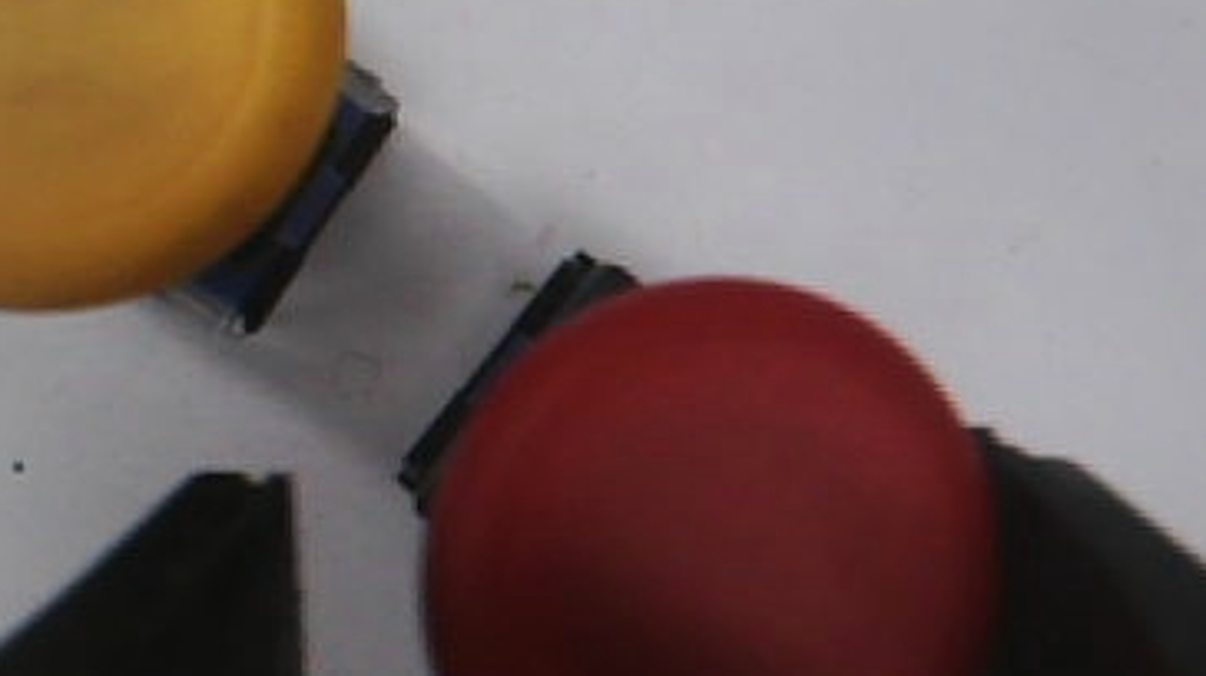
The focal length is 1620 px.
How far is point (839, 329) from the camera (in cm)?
11.0
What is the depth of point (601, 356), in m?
0.109
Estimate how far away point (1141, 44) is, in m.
0.196
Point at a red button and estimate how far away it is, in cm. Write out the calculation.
Pixel: (717, 568)
Edges: (429, 574), (995, 574)
Size in pixels = 995 − 429 = 566 px
Actual size ≈ 3.8 cm
Distance from the camera = focal length × actual size ÷ size in pixels = 1620 × 3.8 ÷ 566 = 10.9 cm
